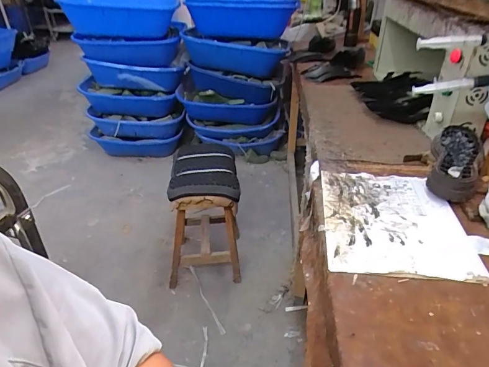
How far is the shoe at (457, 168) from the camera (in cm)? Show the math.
Edges: (454, 125), (454, 202)
Physical size parallel to the image plane ≈ 16.6 cm
Size in the image = 202 − 125 = 77 px
Focal length ≈ 360 px
Distance from the camera = focal length × physical size ÷ size in the image = 360 × 16.6 ÷ 77 = 77.6 cm
